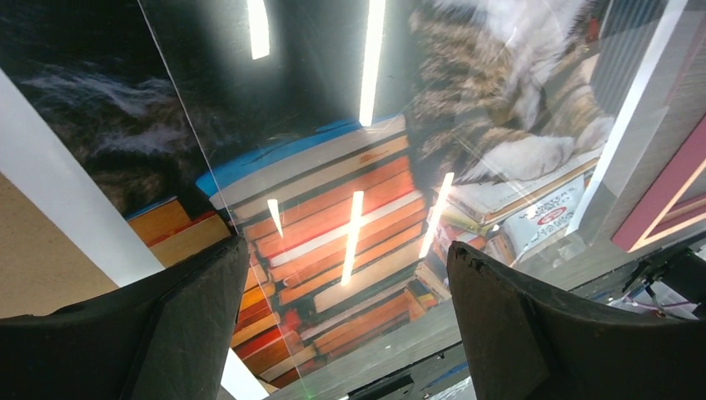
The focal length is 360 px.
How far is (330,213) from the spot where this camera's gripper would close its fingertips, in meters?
0.020

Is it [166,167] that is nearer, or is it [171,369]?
[171,369]

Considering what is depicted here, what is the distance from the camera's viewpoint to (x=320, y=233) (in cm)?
16.8

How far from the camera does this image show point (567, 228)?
30.1 centimetres

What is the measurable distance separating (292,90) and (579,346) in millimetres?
104

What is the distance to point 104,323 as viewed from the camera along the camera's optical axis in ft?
0.212

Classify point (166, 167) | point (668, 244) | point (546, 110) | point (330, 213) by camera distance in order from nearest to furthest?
point (166, 167)
point (330, 213)
point (546, 110)
point (668, 244)

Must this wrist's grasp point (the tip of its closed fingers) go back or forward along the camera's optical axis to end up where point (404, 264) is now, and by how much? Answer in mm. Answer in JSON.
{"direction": "forward", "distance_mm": 67}

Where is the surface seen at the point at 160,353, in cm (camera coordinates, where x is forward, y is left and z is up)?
(8.3, 4.5, -3.6)

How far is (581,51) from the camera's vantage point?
171 mm

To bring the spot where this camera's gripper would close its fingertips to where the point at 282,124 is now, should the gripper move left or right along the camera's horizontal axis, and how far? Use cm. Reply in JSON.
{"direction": "left", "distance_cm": 2.1}

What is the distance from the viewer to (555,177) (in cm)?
23.5

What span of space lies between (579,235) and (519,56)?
0.776ft

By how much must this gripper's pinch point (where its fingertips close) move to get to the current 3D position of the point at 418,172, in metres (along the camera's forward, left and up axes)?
(0.023, -0.034, 0.032)

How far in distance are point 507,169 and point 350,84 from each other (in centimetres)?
11.8

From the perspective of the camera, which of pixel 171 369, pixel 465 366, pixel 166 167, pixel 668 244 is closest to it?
pixel 171 369

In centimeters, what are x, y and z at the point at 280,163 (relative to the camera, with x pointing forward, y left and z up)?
(13.6, 2.7, 1.4)

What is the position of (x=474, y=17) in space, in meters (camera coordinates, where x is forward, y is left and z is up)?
(0.134, -0.046, 0.069)

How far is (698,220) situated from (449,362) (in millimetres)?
369

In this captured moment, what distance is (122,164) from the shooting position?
0.362ft

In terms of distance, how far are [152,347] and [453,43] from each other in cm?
13.7

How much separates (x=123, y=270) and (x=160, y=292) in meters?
0.062

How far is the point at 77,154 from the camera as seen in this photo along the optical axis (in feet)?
0.338

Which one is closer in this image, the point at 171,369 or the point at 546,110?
the point at 171,369

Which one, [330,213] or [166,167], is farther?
[330,213]

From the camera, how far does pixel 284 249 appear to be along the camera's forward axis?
165 mm

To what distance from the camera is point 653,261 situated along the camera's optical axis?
20.38 inches
